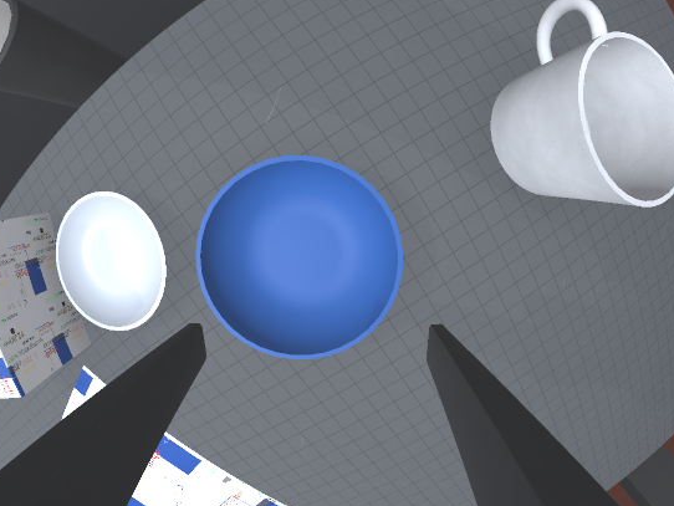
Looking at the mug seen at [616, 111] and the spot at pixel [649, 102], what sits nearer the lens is the spot at pixel [649, 102].
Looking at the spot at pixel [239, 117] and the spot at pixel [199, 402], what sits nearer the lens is the spot at pixel [239, 117].
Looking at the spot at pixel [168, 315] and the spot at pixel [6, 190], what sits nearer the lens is the spot at pixel [168, 315].
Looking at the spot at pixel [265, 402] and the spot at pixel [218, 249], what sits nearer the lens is the spot at pixel [218, 249].
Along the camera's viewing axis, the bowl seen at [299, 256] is 0.236 metres out.
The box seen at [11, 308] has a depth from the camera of 0.174 metres.
